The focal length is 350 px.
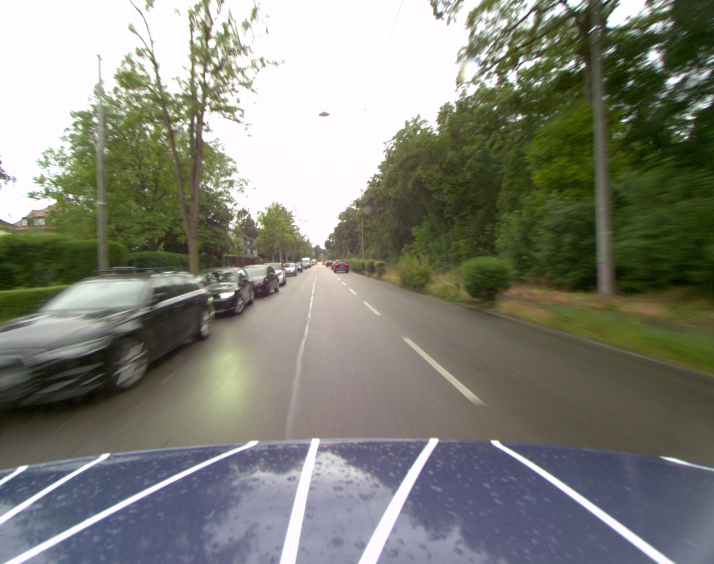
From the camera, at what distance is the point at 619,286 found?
1508 centimetres

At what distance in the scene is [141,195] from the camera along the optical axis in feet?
77.9

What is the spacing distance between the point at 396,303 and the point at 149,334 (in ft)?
31.3

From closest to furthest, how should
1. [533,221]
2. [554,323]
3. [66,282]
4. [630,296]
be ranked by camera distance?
[554,323] < [66,282] < [630,296] < [533,221]

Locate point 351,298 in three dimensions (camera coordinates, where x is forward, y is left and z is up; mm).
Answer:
(14701, 349, -684)

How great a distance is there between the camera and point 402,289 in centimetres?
1928

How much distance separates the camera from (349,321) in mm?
9481

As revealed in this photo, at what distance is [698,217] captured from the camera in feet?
36.8

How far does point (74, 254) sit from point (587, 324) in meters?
17.4

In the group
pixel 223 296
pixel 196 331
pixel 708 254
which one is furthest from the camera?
pixel 708 254

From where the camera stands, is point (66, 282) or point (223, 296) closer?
point (223, 296)

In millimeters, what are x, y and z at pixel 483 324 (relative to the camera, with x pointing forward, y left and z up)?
(11391, -3774, -1265)

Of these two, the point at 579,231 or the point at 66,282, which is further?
the point at 579,231

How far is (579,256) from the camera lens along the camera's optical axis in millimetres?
16108

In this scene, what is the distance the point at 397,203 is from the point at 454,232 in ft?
63.2

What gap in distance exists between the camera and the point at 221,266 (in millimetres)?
29901

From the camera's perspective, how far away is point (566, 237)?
15969 millimetres

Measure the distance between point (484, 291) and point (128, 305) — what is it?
9607 mm

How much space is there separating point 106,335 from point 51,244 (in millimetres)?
13614

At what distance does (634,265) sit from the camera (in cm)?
1270

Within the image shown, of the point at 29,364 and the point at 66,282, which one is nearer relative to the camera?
the point at 29,364

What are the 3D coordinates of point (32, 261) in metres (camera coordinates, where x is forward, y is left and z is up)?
(13.36, 13.91, 0.83)

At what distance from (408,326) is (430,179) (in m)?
23.8
